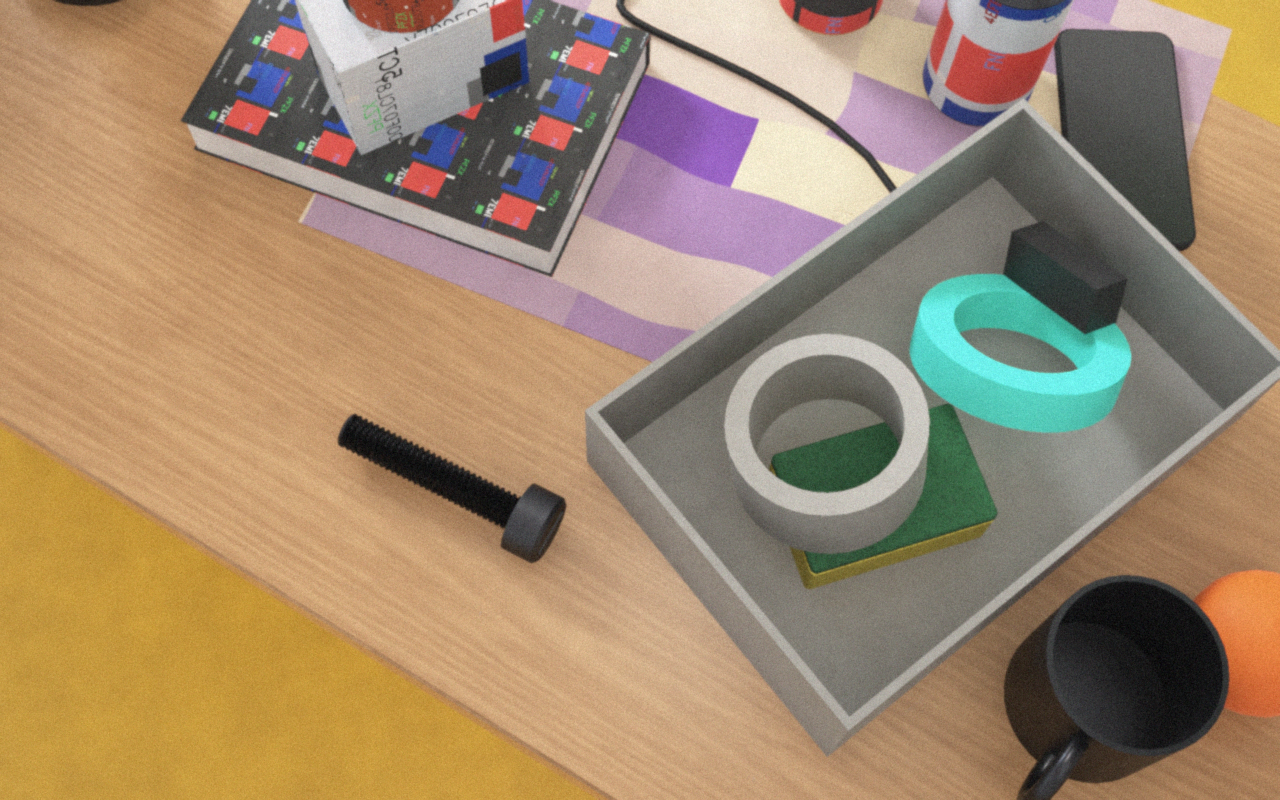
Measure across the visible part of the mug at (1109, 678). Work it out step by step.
Real size ≈ 11.1 cm
Endpoints: (1006, 709), (1223, 646)
Apparent size = √((1223 - 1006)² + (709 - 646)²) = 226 px
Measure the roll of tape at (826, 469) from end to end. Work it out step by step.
Real size ≈ 11.0 cm
Endpoints: (826, 334), (826, 553)
Apparent size = 553 - 334 = 219 px
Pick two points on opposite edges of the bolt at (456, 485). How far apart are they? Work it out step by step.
Real size ≈ 12.7 cm
Endpoints: (342, 428), (555, 534)
Apparent size = √((555 - 342)² + (534 - 428)²) = 238 px
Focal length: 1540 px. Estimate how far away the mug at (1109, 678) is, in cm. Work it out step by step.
Depth = focal length × real size / apparent size = 1540 × 11.1 / 226 = 75.6 cm
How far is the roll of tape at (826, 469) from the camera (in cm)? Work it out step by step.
Depth = focal length × real size / apparent size = 1540 × 11.0 / 219 = 77.4 cm
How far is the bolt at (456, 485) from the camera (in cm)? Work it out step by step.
Depth = focal length × real size / apparent size = 1540 × 12.7 / 238 = 82.2 cm
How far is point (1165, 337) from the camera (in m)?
0.853
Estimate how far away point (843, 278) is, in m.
0.865
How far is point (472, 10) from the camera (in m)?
0.808
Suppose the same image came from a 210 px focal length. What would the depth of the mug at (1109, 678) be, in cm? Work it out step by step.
Depth = focal length × real size / apparent size = 210 × 11.1 / 226 = 10.3 cm
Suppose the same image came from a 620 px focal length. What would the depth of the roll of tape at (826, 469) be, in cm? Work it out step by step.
Depth = focal length × real size / apparent size = 620 × 11.0 / 219 = 31.1 cm
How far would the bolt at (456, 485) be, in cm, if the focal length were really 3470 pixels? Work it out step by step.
Depth = focal length × real size / apparent size = 3470 × 12.7 / 238 = 185.2 cm
